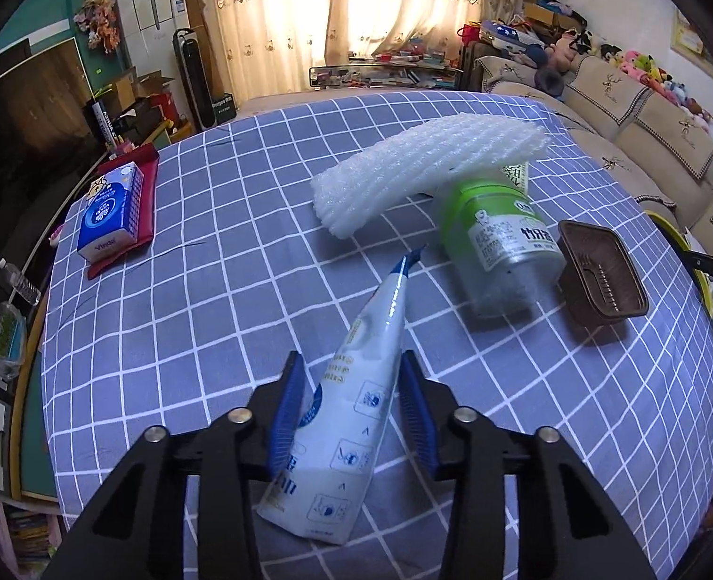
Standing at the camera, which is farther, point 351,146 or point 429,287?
point 351,146

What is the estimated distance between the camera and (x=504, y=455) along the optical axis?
0.204 ft

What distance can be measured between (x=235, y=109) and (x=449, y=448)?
259.3cm

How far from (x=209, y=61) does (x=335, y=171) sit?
2513mm

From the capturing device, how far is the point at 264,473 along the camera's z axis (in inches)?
2.42

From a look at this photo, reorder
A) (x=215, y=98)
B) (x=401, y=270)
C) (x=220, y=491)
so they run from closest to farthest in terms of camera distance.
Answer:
(x=220, y=491), (x=401, y=270), (x=215, y=98)

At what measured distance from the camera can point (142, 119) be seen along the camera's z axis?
43.90 inches

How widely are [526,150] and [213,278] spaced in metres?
0.190

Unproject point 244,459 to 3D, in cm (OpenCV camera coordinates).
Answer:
(-2.9, 4.4, 6.2)

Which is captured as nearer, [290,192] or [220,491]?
[220,491]

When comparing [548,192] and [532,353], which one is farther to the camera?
[548,192]

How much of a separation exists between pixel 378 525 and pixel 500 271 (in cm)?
11.3

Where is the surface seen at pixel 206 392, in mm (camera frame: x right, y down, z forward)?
(-69, 48, 117)

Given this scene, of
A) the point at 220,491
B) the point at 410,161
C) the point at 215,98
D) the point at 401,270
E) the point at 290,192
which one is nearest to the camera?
the point at 220,491

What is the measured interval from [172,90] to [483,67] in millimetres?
2218

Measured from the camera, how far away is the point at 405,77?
1.831 m

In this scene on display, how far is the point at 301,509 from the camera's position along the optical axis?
3.01 inches

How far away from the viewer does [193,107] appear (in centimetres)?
153.6

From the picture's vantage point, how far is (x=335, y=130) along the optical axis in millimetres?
234

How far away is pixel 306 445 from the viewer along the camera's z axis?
0.089m

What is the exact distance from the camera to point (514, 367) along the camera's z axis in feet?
0.406

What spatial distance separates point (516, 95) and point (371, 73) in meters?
1.148

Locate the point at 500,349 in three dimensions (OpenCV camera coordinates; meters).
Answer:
(0.071, 0.029, 0.129)
